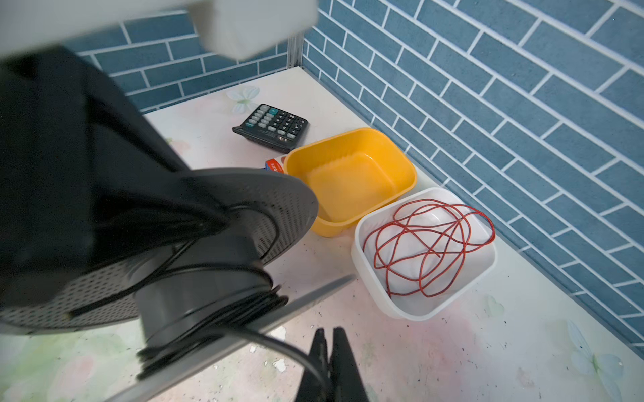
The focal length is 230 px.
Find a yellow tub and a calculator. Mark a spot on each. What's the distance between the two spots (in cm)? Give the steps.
Yellow tub: pixel (354, 168), depth ≈ 50.4 cm
Calculator: pixel (273, 127), depth ≈ 48.6 cm
Difference across the image ≈ 19.2 cm
Depth difference = 50.4 - 48.6 = 1.8 cm
Straight-line distance = sqrt(difference across the image^2 + depth difference^2) = sqrt(19.2^2 + 1.8^2) = 19.3 cm
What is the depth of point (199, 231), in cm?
11.8
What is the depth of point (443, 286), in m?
0.389
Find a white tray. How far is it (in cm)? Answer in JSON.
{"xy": [414, 307], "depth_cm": 36.7}
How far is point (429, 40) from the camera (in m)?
0.446
